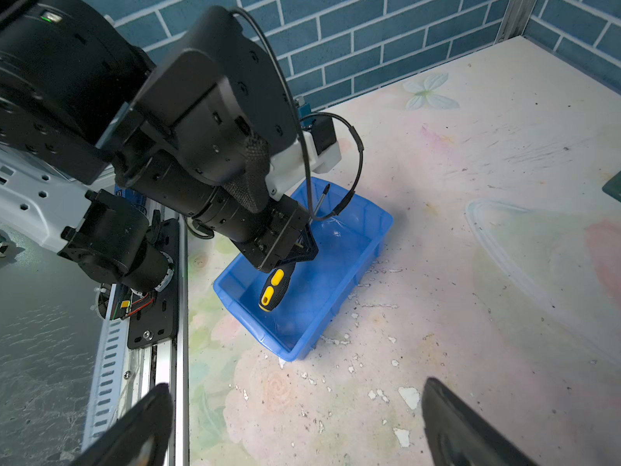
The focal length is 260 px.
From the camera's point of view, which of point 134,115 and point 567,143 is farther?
point 567,143

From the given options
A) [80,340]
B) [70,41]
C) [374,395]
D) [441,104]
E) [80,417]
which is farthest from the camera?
[441,104]

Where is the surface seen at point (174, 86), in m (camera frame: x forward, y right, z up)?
(0.123, -0.066, 0.066)

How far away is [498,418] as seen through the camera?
260mm

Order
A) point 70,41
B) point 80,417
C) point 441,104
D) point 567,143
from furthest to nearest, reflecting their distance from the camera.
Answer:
1. point 441,104
2. point 567,143
3. point 80,417
4. point 70,41

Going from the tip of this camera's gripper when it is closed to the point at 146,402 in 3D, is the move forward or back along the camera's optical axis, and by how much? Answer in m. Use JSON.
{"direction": "back", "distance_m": 0.017}

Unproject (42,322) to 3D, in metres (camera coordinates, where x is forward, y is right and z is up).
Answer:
(0.389, -0.435, -0.137)

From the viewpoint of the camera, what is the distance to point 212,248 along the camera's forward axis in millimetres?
417

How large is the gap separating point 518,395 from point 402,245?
0.18 m

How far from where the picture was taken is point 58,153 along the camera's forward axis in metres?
0.13

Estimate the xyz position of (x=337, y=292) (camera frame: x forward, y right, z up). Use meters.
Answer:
(0.283, 0.028, -0.060)

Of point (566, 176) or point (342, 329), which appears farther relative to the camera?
point (566, 176)

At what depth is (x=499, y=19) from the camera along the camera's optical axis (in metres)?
0.59

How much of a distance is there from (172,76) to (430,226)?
0.35 meters

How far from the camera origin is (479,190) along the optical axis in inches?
15.60

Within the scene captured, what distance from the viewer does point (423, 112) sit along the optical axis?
502mm

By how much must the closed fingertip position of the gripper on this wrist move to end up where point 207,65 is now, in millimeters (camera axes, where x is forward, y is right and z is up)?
(24, -39, 123)

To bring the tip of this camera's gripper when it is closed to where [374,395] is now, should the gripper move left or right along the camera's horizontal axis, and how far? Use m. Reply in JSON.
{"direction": "right", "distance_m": 0.076}

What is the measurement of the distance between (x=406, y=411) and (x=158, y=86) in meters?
0.33

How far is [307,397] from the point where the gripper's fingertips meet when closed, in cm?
23.1

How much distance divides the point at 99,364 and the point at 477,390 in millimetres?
469

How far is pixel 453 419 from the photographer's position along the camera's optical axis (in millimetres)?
76

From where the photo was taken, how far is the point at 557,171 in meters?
0.39

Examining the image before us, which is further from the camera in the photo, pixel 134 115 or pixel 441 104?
pixel 441 104

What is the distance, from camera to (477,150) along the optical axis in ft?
1.43

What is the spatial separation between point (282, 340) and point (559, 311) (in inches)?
12.13

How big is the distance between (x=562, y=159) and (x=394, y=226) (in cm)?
25.3
